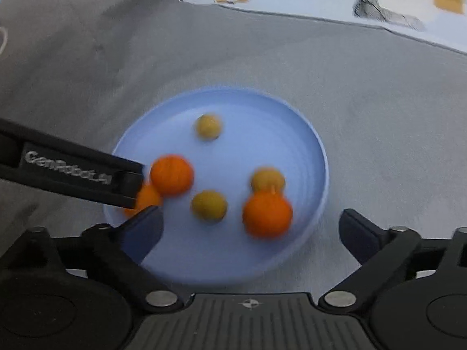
> To put the blue plate at 264,132 at the yellow-green fruit at 208,205, which way in the frame must it move? Answer with up or down.
down
> Is the yellow-green fruit at 208,205 narrow enough for fingers limited to a 1 centimeter opening? Yes or no?
no
